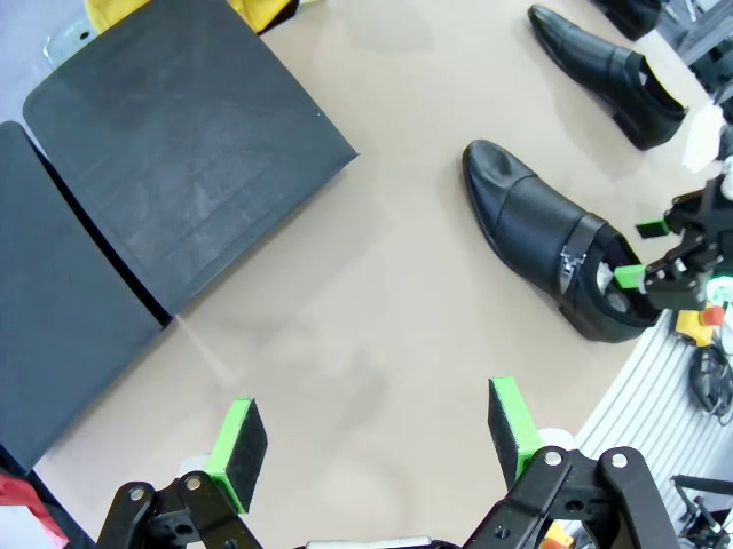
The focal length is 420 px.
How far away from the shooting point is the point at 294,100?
0.34 meters

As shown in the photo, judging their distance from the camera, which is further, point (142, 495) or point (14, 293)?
point (14, 293)

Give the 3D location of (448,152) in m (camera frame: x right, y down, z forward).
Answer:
(0.090, -0.144, 0.447)

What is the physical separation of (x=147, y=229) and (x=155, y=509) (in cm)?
27.4

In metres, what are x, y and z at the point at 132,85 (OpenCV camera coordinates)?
(-0.204, -0.170, 0.291)

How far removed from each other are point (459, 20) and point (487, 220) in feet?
1.00

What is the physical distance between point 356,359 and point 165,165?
24.9cm

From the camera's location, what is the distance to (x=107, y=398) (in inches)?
13.58

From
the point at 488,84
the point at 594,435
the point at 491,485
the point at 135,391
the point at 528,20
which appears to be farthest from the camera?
the point at 594,435

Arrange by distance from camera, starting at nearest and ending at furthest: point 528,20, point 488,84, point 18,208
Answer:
1. point 18,208
2. point 488,84
3. point 528,20

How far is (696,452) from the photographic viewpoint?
23.58 inches

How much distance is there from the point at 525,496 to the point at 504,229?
0.36m

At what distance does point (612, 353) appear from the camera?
0.45m

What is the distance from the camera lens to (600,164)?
48.7cm

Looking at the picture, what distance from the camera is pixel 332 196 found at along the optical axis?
416 mm

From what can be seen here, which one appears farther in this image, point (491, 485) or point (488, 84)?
point (488, 84)

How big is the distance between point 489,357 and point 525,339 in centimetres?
4.8

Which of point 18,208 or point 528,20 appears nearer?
point 18,208

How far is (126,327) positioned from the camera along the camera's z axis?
0.30 metres

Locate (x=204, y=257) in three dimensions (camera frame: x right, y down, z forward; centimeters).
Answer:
(-13.4, -1.9, 32.3)

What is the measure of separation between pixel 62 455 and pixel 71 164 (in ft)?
0.96

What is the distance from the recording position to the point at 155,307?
32.0 cm

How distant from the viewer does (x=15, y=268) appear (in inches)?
10.34
